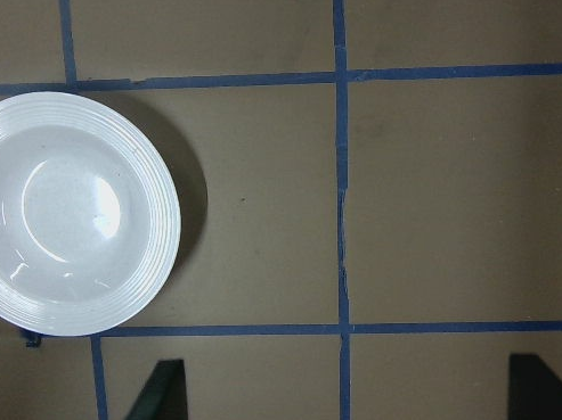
From the end effector fingertips to the round plate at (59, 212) it is 41.3 cm.
